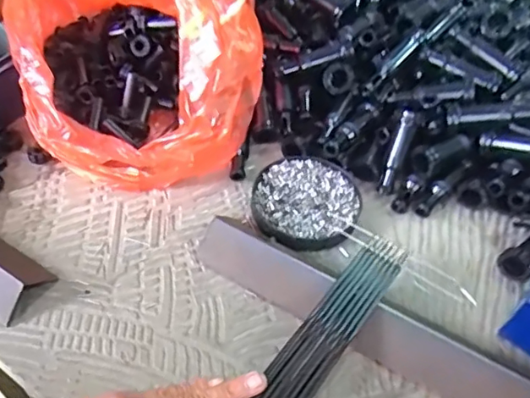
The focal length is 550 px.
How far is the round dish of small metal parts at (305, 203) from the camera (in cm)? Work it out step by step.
Edges: (249, 203), (362, 203)
True span ≈ 8.8 cm
Span in pixels = 362 - 249 = 113 px
Depth = focal length × true span / span in pixels = 550 × 8.8 / 113 = 42.8 cm
